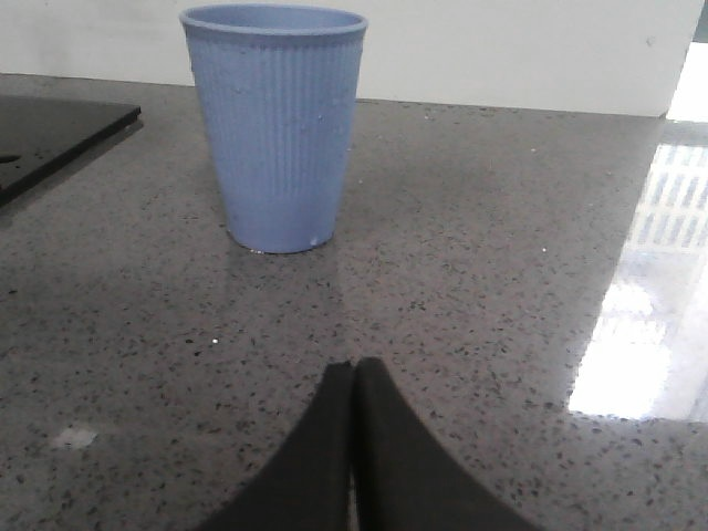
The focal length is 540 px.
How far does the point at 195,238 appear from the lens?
28.9 centimetres

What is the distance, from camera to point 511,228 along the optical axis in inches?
12.40

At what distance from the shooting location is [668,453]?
0.18m

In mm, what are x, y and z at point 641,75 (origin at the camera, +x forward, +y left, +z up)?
(499, -258, 163)

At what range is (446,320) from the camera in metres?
0.24

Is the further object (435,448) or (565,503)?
(565,503)

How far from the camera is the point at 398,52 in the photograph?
511mm

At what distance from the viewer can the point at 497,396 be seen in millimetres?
198

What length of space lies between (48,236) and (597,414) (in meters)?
0.27

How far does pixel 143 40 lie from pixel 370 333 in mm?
444

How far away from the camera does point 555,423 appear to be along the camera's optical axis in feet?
0.62

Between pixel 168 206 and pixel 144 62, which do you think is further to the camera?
pixel 144 62

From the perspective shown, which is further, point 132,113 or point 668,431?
point 132,113

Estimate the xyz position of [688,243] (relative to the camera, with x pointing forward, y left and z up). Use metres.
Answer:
(0.307, -0.186, 0.006)

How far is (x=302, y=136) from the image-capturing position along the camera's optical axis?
240 mm

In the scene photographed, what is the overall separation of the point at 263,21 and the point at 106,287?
15.3 centimetres

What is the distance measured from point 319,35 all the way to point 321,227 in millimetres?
97

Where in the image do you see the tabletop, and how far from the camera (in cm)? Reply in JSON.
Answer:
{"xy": [498, 245], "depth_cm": 29.7}
